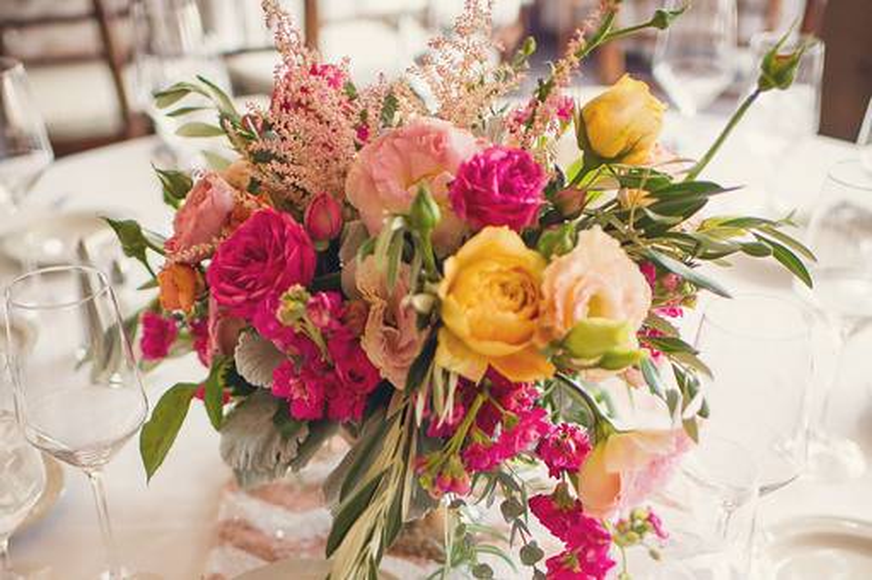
Operator: please estimate depth for the wine glass at (760, 379)
Answer in mm. No need to be exact.
Robot: 896 mm
Operator: Could you estimate how far the yellow rose at (492, 309) is from the camera (mm)? No need to be exact.
Robot: 750 mm
Operator: The small pink flower at (260, 261) is how far from the camera (mm)? No need to be exact.
Robot: 840 mm
